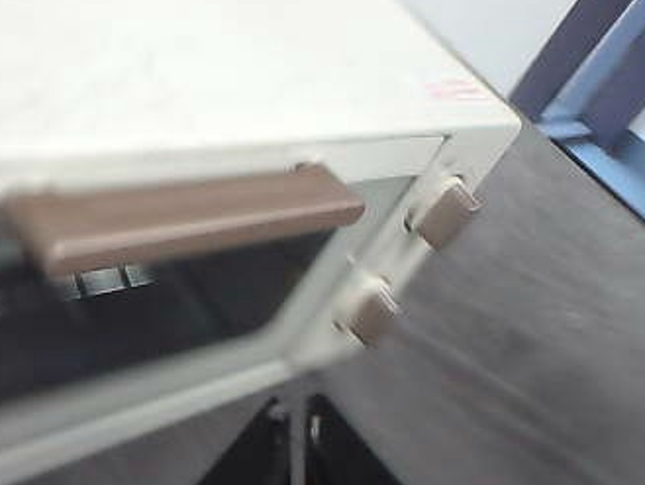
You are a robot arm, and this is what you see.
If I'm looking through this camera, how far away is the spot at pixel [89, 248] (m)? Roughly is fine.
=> 0.24m
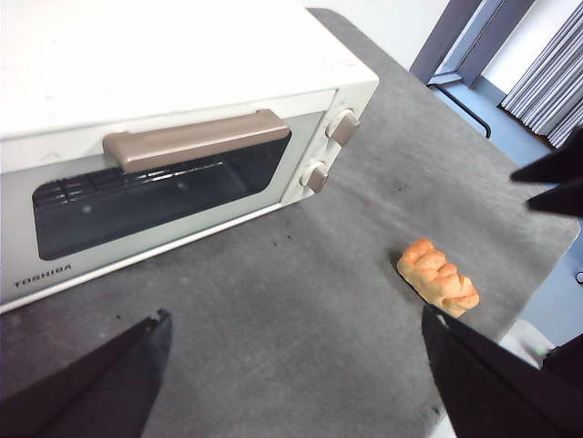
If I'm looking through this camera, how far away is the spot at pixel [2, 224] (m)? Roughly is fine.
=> 0.26m
